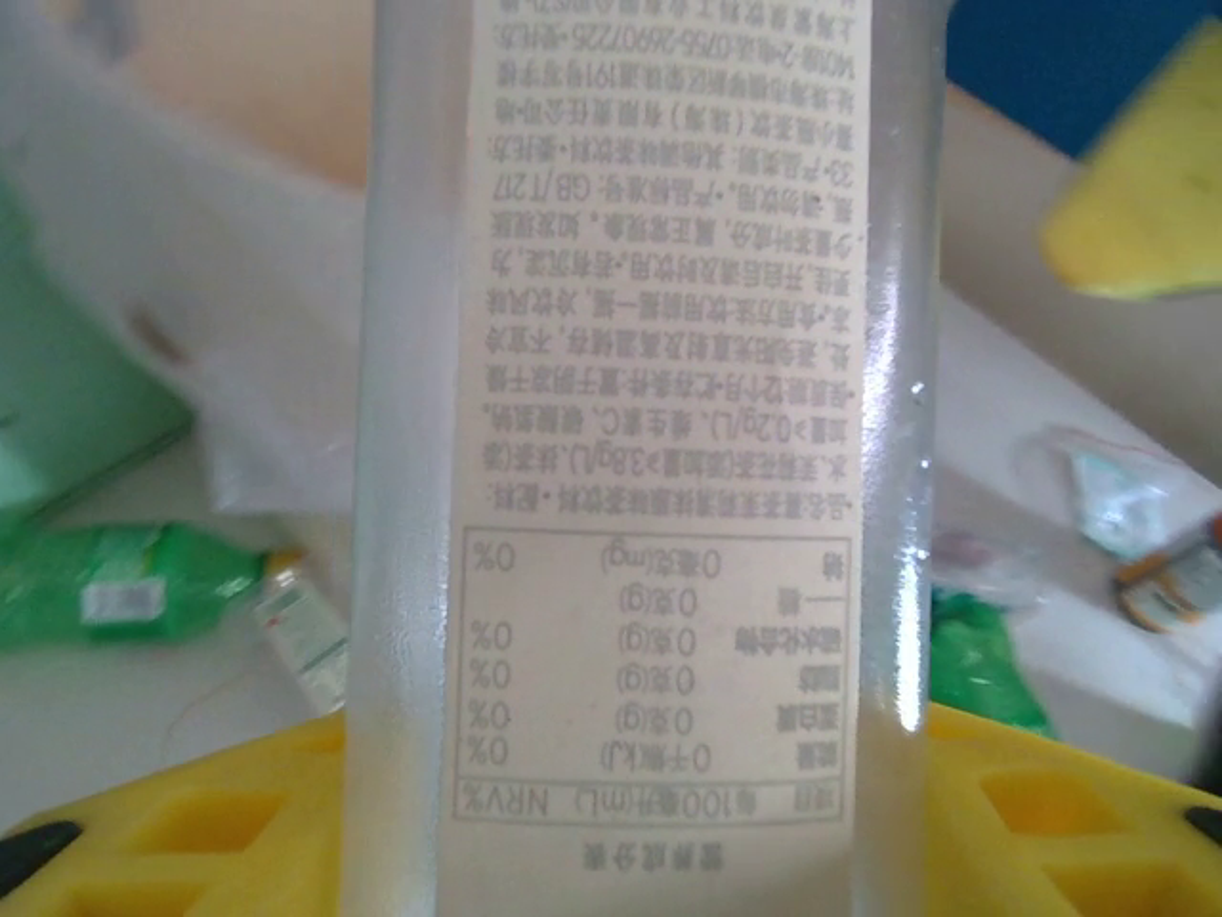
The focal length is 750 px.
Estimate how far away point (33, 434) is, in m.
0.368
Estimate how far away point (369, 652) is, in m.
0.061
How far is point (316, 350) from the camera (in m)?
0.203
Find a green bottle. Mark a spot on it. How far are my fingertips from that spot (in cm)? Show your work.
Where the fingertips would meet: at (624, 736), depth ≈ 9.4 cm
Green bottle: at (104, 581), depth ≈ 35.5 cm
Ahead = object depth − fingertip depth = 35.5 − 9.4 = 26.1 cm
Right of the fingertips ≈ -24.4 cm
Down from the fingertips ≈ 2.4 cm
Straight-line distance = √(ahead² + right² + down²) = √(26.1² + (-24.4)² + 2.4²) = 35.8 cm
